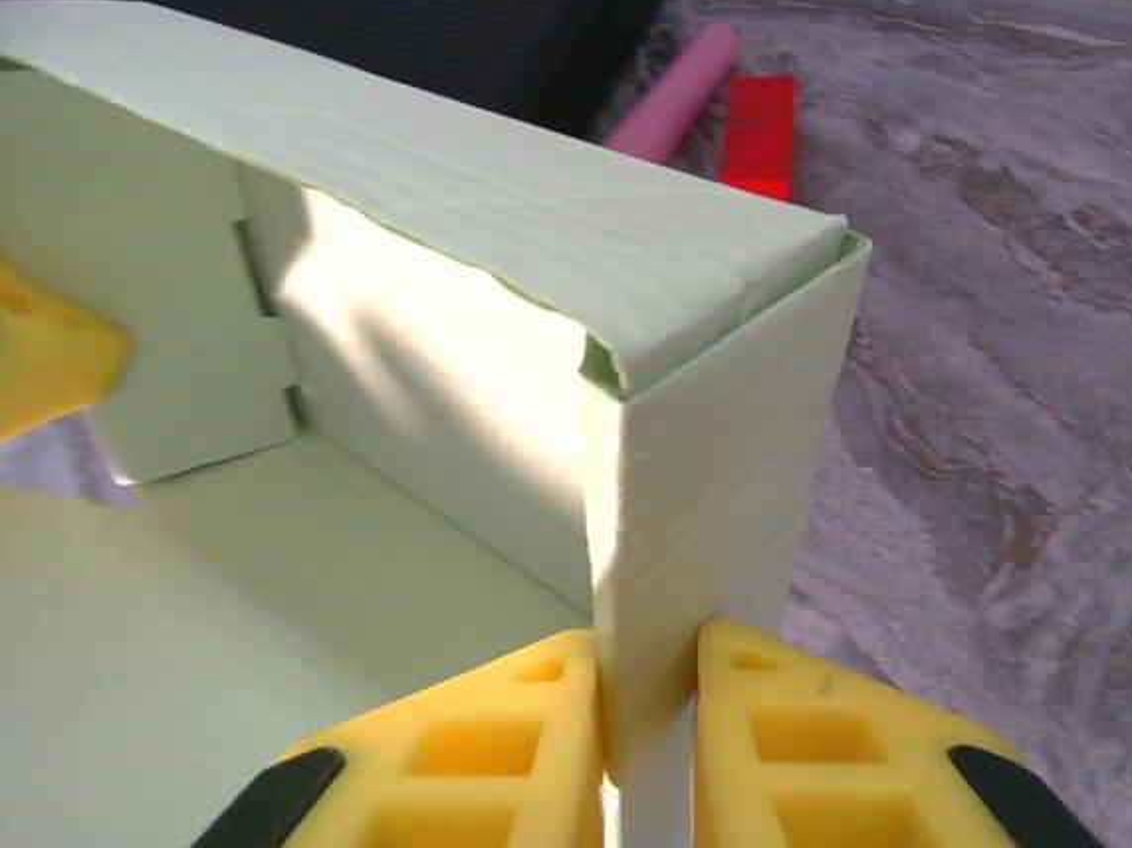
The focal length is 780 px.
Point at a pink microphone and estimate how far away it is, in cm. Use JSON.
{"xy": [649, 133], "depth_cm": 35.0}
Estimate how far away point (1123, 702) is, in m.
0.254
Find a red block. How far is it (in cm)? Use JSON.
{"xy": [760, 100], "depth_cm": 34.5}
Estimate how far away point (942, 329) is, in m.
0.318
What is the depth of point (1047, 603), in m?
0.270
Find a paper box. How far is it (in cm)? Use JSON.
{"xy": [478, 383], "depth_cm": 15.8}
